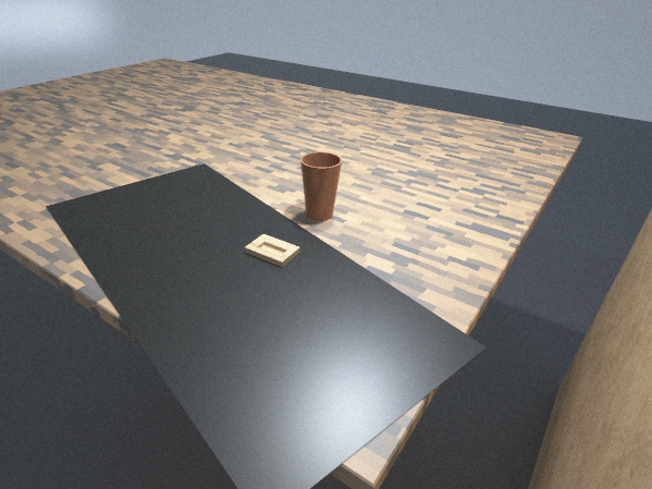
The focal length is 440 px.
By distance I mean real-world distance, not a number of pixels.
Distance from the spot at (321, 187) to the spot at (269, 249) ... 14 centimeters
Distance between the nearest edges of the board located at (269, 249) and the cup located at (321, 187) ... 10 centimeters
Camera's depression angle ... 33 degrees
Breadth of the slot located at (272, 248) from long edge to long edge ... 2 centimeters
